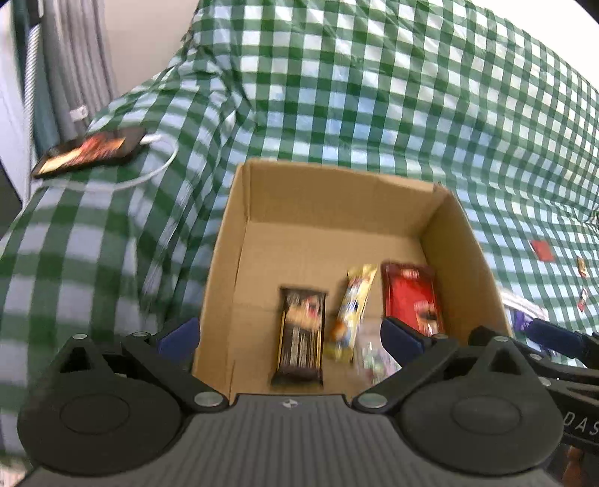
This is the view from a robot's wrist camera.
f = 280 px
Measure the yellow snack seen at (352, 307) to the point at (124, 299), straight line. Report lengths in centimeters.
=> about 23.4 cm
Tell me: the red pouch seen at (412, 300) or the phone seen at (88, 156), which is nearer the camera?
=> the phone
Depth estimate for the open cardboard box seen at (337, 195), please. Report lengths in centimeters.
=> about 35.2 cm
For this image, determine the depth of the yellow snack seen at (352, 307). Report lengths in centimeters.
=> about 29.6 cm
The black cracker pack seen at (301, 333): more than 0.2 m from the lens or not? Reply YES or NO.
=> YES
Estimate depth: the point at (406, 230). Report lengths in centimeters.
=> about 39.3 cm
